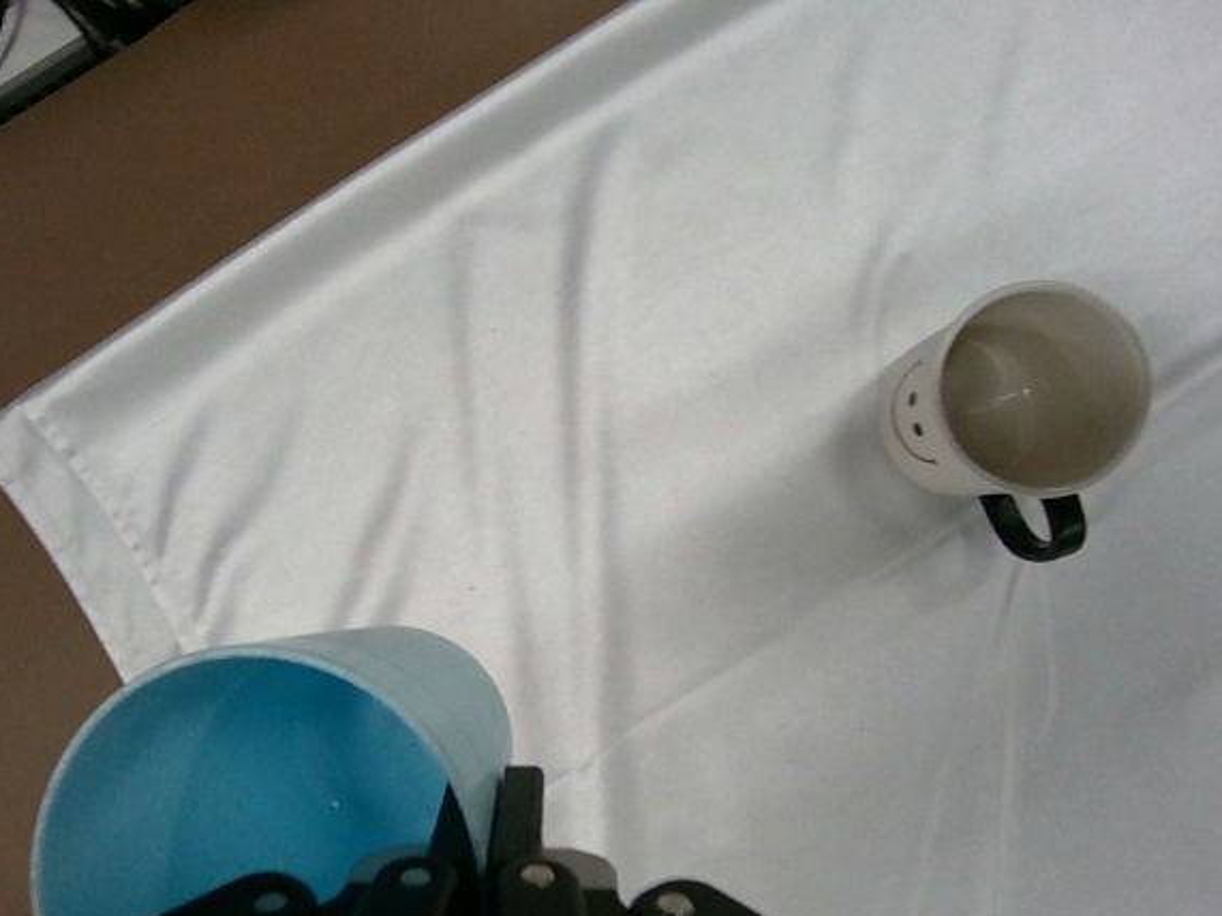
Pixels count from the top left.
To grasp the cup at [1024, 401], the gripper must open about 9.3 cm.
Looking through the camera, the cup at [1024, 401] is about 43.6 cm away.
